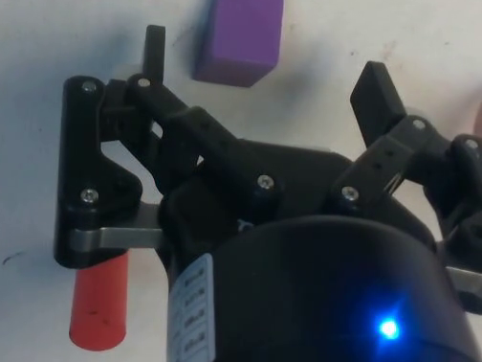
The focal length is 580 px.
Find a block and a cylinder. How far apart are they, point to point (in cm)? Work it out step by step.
Block: pixel (242, 21), depth ≈ 24.0 cm
Cylinder: pixel (101, 305), depth ≈ 29.2 cm
Offset across the image ≈ 14.6 cm
Depth offset = 29.2 - 24.0 = 5.2 cm
Total distance = sqrt(offset across the image^2 + depth offset^2) = sqrt(14.6^2 + 5.2^2) = 15.5 cm
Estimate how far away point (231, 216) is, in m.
0.140
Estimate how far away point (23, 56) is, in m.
0.265
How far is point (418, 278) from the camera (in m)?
0.113
